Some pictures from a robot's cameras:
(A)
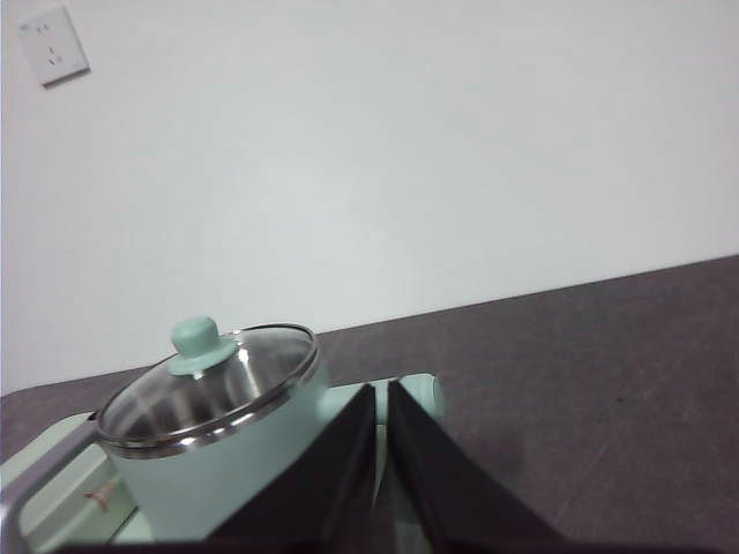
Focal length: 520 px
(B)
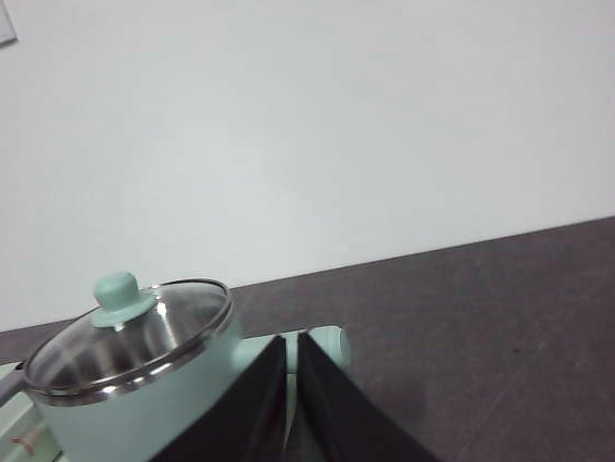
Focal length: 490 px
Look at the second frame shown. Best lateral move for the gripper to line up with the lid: left.
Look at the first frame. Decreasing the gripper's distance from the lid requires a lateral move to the left.
